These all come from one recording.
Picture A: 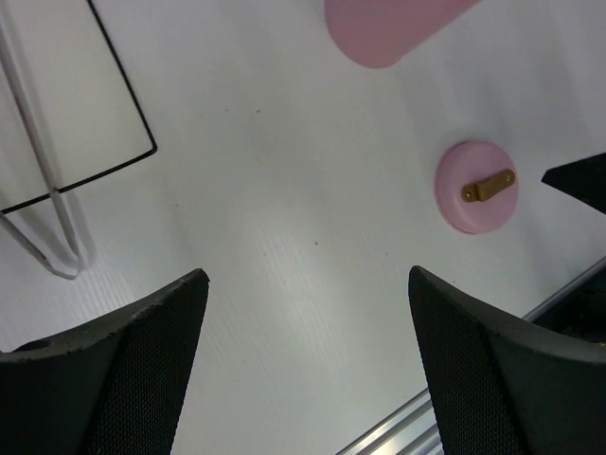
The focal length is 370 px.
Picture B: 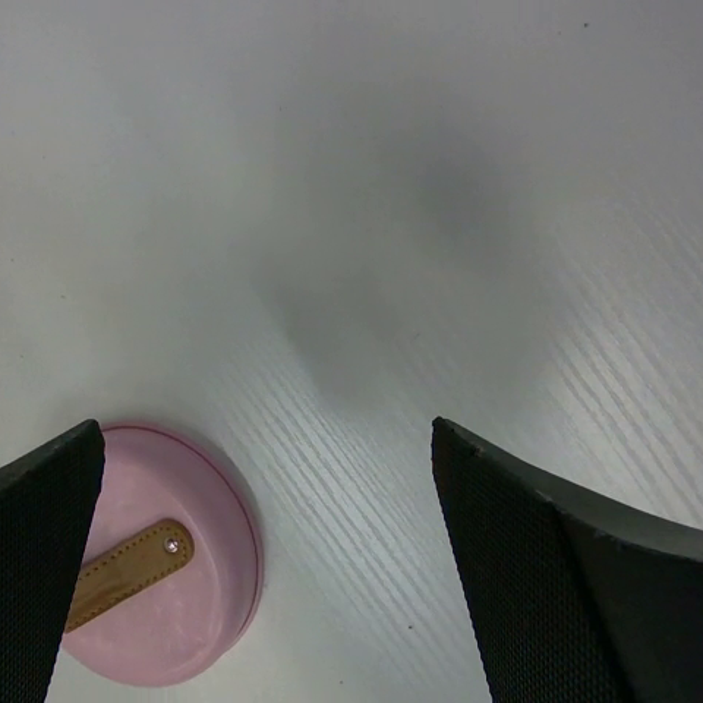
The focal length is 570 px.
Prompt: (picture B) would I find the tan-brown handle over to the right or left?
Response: Left

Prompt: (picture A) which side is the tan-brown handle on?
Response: Right

